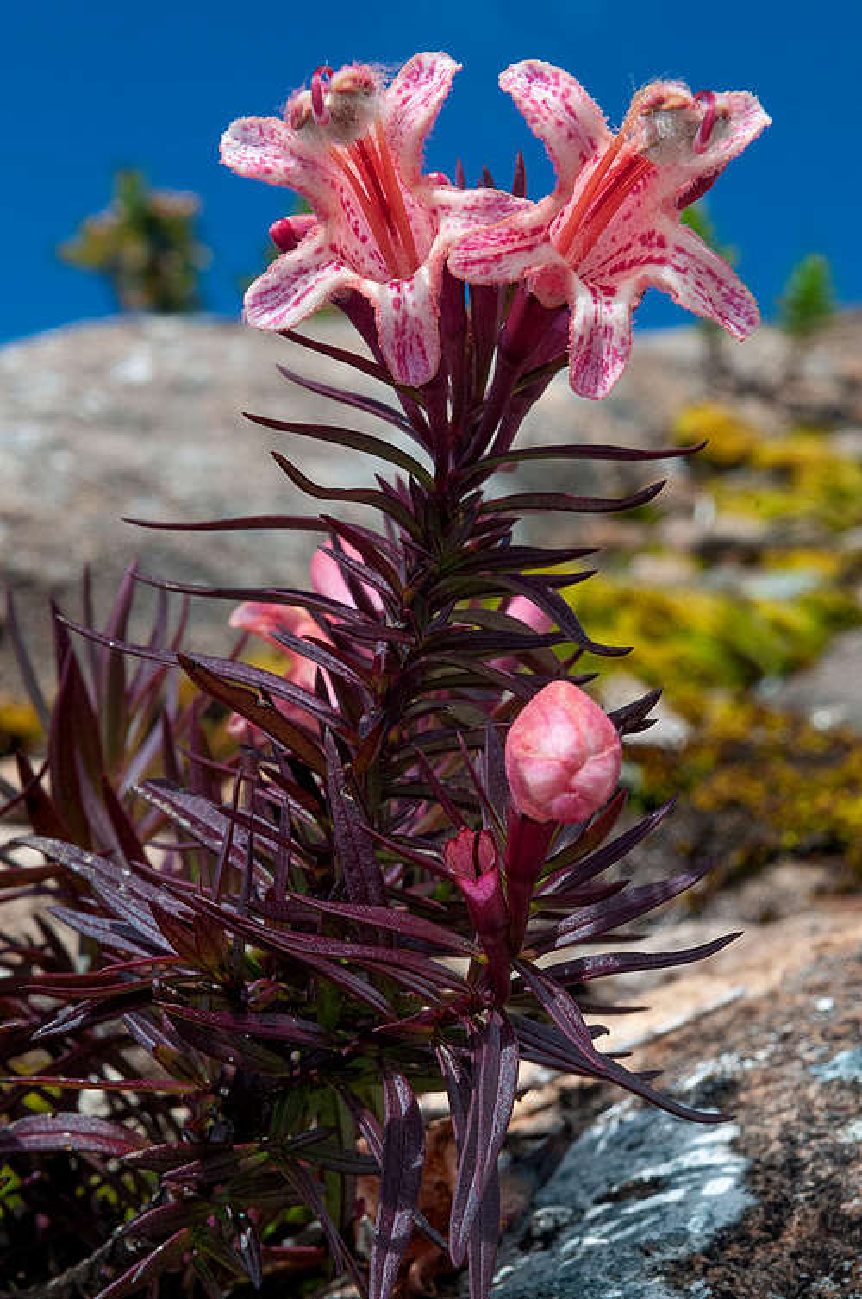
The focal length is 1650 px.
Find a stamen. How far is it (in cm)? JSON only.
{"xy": [397, 199], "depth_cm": 26.6}
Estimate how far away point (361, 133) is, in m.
0.26
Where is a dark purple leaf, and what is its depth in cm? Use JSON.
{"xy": [483, 1125], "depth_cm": 24.8}
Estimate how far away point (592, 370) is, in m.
0.25
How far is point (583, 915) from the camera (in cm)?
27.5
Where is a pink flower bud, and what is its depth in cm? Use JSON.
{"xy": [483, 899], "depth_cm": 25.6}
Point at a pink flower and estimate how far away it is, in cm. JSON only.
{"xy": [618, 214], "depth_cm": 26.3}
